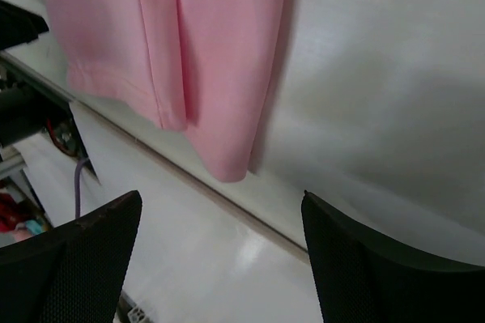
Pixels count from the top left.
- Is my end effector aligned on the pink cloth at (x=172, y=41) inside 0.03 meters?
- no
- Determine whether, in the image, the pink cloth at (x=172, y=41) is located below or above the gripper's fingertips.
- above
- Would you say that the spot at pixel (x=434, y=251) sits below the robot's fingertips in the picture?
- yes
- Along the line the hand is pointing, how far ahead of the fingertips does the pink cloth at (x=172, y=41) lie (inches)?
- 3.1 inches
